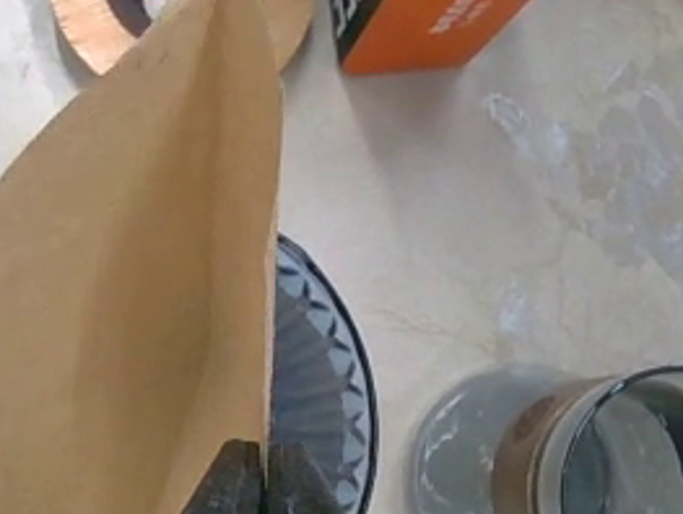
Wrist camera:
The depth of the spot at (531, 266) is 0.422 m.
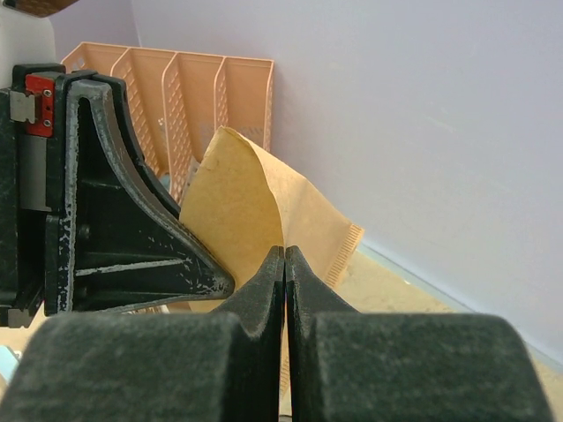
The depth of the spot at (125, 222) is 0.152 m.
